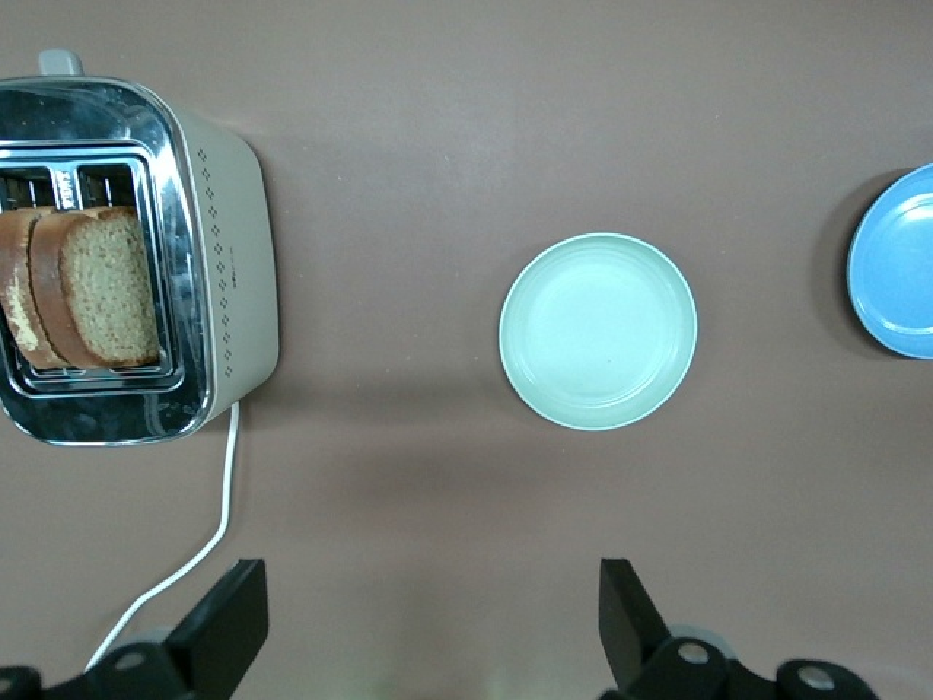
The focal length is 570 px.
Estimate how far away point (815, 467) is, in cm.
62.0
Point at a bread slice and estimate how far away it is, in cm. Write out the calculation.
Pixel: (89, 270)
Edges: (82, 213), (102, 366)
Apparent size = √((102 − 82)² + (366 − 213)²) = 154 px
Actual size ≈ 9.9 cm
Depth = focal length × actual size ÷ apparent size = 570 × 9.9 ÷ 154 = 36.6 cm
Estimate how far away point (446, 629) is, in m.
0.644
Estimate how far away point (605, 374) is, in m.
0.588
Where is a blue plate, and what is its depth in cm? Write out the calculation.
Pixel: (892, 244)
Edges: (889, 187), (889, 347)
Apparent size = 347 − 187 = 160 px
Actual size ≈ 16.0 cm
Depth = focal length × actual size ÷ apparent size = 570 × 16.0 ÷ 160 = 57.0 cm
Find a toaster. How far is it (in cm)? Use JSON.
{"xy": [89, 142], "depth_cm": 36.3}
